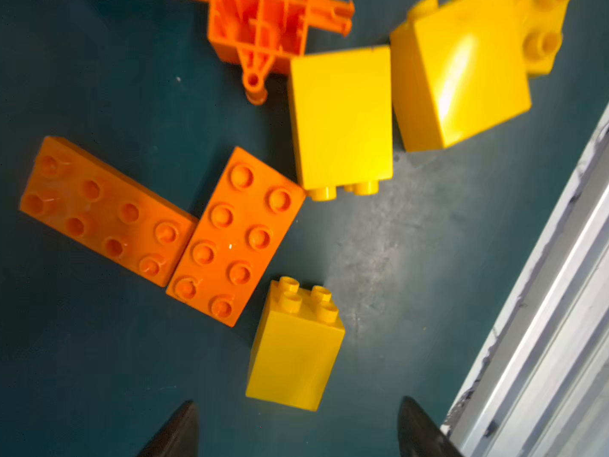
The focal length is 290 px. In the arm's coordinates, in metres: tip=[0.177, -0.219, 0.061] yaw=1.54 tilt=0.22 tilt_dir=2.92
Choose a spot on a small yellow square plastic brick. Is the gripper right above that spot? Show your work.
Small yellow square plastic brick: at (301, 331)
Where the gripper would land: (291, 355)
Offset right in the image ~ 0.005 m
Offset up in the image ~ 0.010 m
Image right, in the arm's axes = (cos(yaw), sin(yaw)) = (cos(1.54), sin(1.54)) = (0.031, 1.000)
Image up, in the arm's axes = (-sin(yaw), cos(yaw)) = (-1.000, 0.031)
Move = offset right * image right + offset up * image up = 0.005 * (0.031, 1.000) + 0.010 * (-1.000, 0.031) = (-0.010, 0.005) m
New position = tip + move = (0.177, -0.219) + (-0.010, 0.005) = (0.167, -0.214) m
Length of the move = sqrt((-0.010)**2 + 0.005**2) = 0.011 m
Lined up (within 0.02 m)? 0.011 < 0.02, so yes
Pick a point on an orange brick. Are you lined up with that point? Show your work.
Orange brick: at (82, 197)
Where the gripper would land: (291, 355)
Offset right in the image ~ -0.082 m
Offset up in the image ~ 0.061 m
Image right, in the arm's axes = (cos(yaw), sin(yaw)) = (cos(1.54), sin(1.54)) = (0.031, 1.000)
Image up, in the arm's axes = (-sin(yaw), cos(yaw)) = (-1.000, 0.031)
Move = offset right * image right + offset up * image up = -0.082 * (0.031, 1.000) + 0.061 * (-1.000, 0.031) = (-0.064, -0.080) m
New position = tip + move = (0.177, -0.219) + (-0.064, -0.080) = (0.113, -0.299) m
Length of the move = sqrt((-0.064)**2 + (-0.080)**2) = 0.102 m
Lined up (within 0.02 m)? 0.102 >= 0.02, so no
